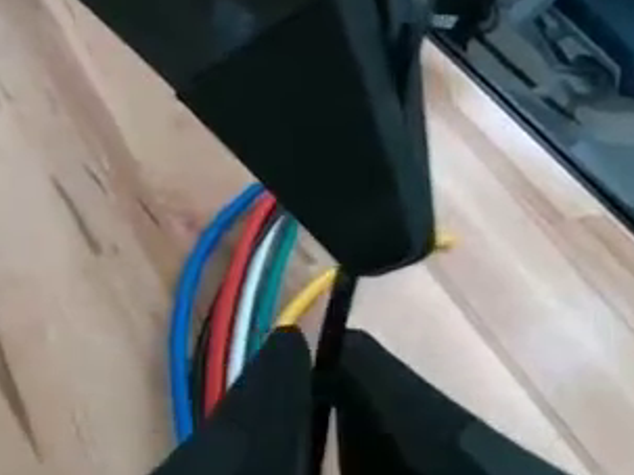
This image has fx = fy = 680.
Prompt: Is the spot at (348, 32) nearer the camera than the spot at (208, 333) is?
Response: Yes

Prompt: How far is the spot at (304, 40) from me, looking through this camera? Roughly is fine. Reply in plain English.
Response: Its depth is about 9 centimetres.

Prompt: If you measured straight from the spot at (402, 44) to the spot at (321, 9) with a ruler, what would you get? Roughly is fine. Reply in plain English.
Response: Looks like 2 centimetres.

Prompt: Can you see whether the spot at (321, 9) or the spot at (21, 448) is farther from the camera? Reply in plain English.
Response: The spot at (21, 448) is the farther one.

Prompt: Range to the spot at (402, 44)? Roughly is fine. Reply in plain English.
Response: The camera is 11 centimetres from the spot at (402, 44).

